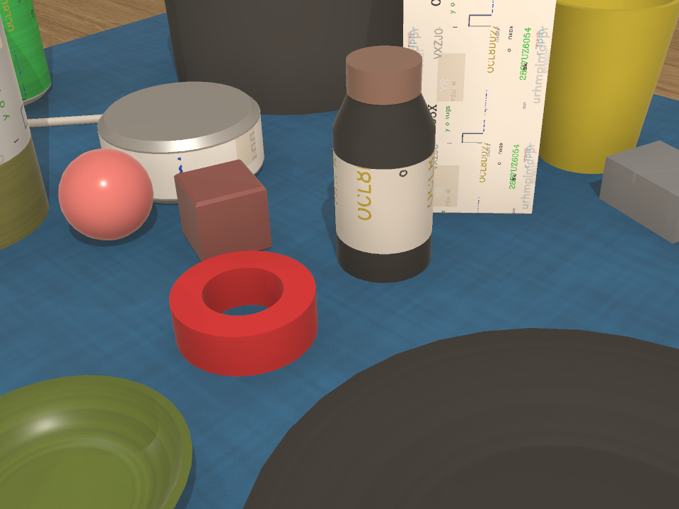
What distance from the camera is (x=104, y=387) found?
11.06 inches

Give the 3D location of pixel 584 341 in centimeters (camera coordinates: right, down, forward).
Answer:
(8.7, 3.1, 29.1)

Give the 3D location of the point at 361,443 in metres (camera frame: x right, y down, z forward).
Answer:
(0.007, 0.060, 0.261)

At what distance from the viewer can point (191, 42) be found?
0.508 metres

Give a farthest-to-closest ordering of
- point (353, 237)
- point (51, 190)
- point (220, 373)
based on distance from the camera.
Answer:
point (51, 190) > point (353, 237) > point (220, 373)

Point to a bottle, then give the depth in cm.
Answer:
(384,167), 32.6 cm

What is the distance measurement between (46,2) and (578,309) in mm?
2885

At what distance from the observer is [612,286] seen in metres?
0.349

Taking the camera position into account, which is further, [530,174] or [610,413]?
[530,174]

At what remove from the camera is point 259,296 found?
1.125 feet

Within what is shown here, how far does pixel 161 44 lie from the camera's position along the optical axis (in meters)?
0.624

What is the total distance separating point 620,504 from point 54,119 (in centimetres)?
39.5

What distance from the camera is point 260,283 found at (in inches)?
13.34

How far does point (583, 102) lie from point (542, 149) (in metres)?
0.042

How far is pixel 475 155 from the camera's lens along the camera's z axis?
0.385m

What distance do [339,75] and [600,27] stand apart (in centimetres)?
16.9

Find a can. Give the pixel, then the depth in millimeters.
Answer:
(184, 131), 410 millimeters

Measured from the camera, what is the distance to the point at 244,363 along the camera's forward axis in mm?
305

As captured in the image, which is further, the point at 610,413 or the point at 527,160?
the point at 527,160
